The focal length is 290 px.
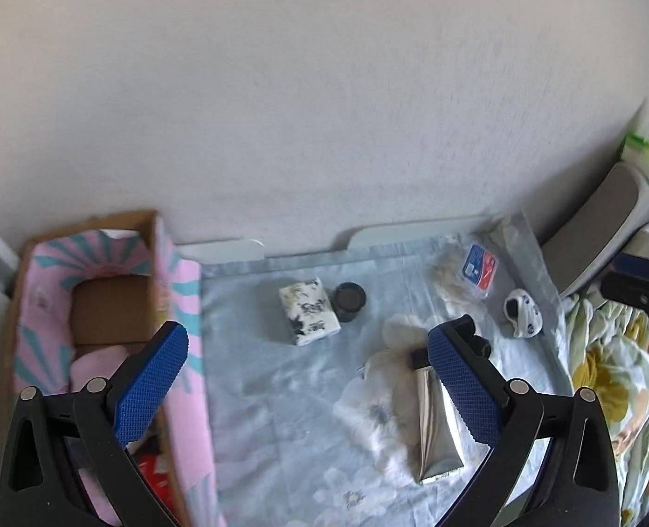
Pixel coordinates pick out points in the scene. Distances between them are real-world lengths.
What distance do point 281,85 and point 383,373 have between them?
0.27m

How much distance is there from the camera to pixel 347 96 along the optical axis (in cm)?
18.0

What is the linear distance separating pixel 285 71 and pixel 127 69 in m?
0.11

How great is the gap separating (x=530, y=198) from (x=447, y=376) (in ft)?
1.34

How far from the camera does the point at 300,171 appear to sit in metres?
0.23

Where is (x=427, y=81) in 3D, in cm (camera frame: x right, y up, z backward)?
(8.1, 13.6, -17.7)

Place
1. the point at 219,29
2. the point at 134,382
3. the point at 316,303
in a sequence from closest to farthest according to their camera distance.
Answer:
1. the point at 134,382
2. the point at 219,29
3. the point at 316,303

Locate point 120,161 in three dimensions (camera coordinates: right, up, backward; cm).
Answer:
(-16.7, 8.3, -18.2)

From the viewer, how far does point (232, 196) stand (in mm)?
239

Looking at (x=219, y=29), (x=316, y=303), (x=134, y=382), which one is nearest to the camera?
(x=134, y=382)

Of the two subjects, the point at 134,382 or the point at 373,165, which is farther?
the point at 373,165

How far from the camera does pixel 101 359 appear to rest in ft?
0.68

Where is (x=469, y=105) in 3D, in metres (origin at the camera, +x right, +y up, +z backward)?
(0.130, 0.136, -0.203)

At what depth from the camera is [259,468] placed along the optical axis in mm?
207

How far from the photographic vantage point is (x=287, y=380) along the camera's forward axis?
259 millimetres

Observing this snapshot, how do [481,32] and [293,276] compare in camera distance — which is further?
[293,276]

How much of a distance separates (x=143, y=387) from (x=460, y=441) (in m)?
0.30

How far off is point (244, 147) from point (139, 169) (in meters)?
0.09

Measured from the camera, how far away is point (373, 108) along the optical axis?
0.19 m

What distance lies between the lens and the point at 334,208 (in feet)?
0.91

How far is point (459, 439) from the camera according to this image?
0.776 feet

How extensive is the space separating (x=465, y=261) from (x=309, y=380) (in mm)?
262

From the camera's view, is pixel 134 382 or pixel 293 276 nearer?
pixel 134 382
